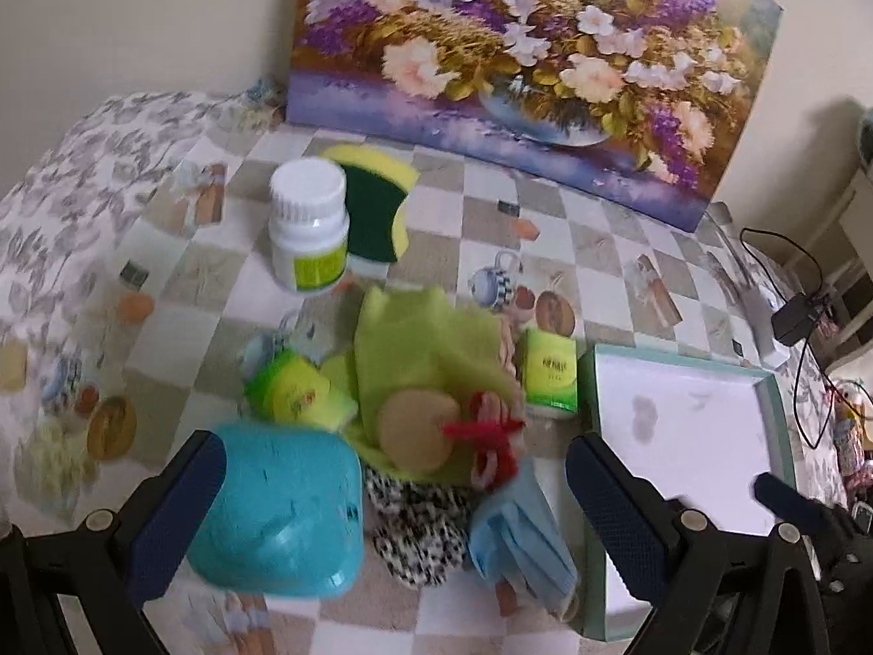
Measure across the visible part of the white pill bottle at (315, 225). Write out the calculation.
Real size: about 5.5 cm
Opposite edges: (269, 225), (348, 225)
Size in the image = 348 - 269 = 79 px
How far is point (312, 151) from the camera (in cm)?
43.0
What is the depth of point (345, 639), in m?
0.184
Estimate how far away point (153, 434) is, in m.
0.236
